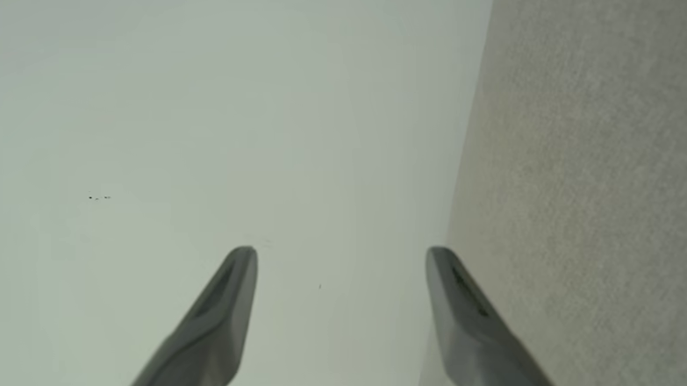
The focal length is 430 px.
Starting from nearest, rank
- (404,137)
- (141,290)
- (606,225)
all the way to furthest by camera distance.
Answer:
(606,225)
(404,137)
(141,290)

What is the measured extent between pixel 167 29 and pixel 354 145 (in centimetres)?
27.9

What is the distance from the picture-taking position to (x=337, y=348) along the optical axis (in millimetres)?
853

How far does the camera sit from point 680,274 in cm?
15.2

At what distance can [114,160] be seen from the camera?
0.62 meters

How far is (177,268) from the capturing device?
28.77 inches

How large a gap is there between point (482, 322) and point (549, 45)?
8.60 inches

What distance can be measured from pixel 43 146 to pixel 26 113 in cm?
5.0

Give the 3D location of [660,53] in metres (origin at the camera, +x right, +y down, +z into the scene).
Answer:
(0.121, -0.053, 0.166)

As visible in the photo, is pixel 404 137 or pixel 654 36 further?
pixel 404 137

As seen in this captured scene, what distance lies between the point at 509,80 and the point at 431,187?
36.0cm

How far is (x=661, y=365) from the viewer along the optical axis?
15.7 centimetres

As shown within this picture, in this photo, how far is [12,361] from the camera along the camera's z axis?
85.1cm

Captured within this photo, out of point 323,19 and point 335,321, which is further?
point 335,321

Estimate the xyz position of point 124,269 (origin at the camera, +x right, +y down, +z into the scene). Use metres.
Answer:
(-0.384, 0.133, 0.730)

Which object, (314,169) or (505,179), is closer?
(505,179)

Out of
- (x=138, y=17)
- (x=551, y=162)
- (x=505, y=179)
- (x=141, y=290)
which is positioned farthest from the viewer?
(x=141, y=290)

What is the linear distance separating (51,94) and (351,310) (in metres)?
0.58

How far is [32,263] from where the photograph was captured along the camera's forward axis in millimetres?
716

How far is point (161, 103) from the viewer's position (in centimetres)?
58.5

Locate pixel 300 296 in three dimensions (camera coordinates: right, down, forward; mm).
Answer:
(-80, 189, 774)

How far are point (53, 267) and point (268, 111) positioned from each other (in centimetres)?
48.8

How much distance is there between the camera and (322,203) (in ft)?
2.20
